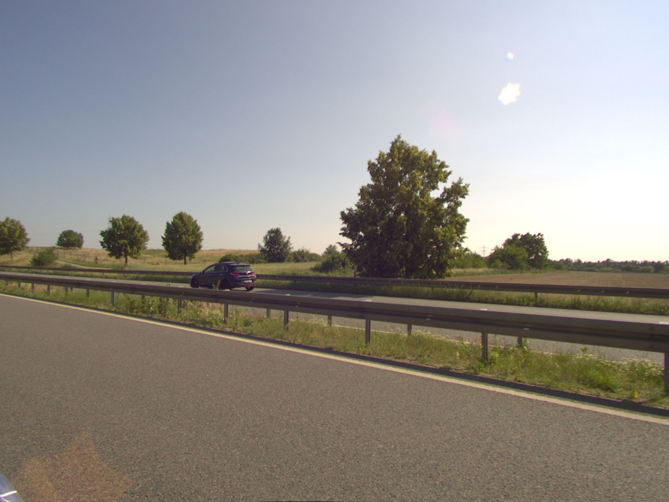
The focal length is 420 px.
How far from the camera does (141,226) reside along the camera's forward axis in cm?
5908

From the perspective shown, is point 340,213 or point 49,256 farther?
point 49,256

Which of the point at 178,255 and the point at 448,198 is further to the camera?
the point at 178,255

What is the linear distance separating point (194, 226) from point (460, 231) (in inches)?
2160

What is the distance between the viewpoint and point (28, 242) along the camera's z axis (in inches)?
2718

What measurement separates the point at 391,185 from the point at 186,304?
13.8m

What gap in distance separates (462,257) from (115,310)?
1601cm

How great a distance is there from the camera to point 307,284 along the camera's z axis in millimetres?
22076

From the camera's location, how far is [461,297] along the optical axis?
55.5ft

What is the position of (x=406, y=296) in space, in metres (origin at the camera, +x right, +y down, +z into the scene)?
(3.09, 1.91, 18.27)

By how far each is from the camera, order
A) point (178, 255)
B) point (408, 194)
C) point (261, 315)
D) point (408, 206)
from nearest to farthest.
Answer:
point (261, 315)
point (408, 194)
point (408, 206)
point (178, 255)

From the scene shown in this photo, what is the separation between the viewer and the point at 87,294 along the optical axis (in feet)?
50.5

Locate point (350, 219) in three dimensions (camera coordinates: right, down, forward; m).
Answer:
(0.85, -1.66, 22.70)

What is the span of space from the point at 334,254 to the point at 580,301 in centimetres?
3864

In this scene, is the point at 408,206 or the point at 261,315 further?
the point at 408,206

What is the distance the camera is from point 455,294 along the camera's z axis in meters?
17.1

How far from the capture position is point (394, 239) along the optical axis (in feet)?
75.3

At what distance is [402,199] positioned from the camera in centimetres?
2072

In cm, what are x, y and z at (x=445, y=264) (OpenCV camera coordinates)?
(574, 69, 2207)

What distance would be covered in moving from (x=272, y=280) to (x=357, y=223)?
5.99 metres

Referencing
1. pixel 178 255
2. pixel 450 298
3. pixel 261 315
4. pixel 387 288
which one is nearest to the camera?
pixel 261 315

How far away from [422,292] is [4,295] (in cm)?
1825

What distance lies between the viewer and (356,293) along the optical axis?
19861 mm
